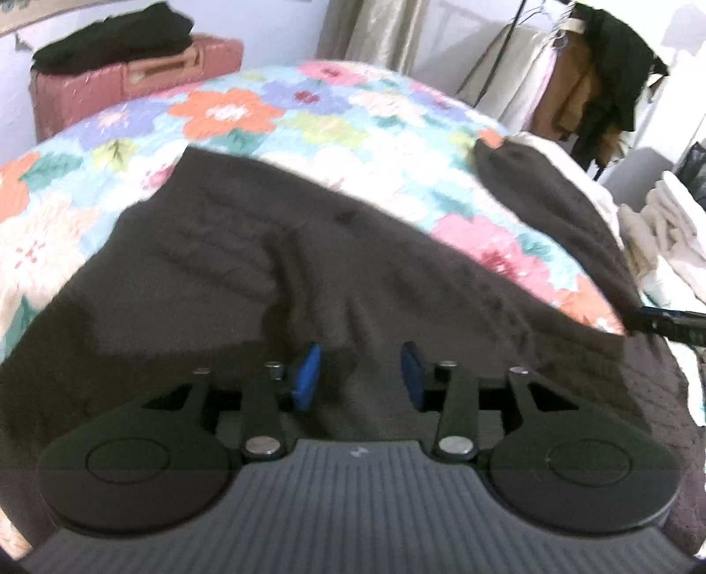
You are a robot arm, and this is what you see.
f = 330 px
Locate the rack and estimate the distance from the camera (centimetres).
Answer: column 502, row 56, 86.3 cm
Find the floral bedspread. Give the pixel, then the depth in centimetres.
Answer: column 230, row 110, 39.4 cm
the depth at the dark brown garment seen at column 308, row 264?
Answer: It's roughly 21.8 cm from the lens.
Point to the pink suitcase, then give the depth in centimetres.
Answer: column 132, row 74, 36.7 cm
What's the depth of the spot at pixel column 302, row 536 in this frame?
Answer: That's 3.9 cm.
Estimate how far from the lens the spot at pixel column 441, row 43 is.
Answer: Around 112.6 cm.
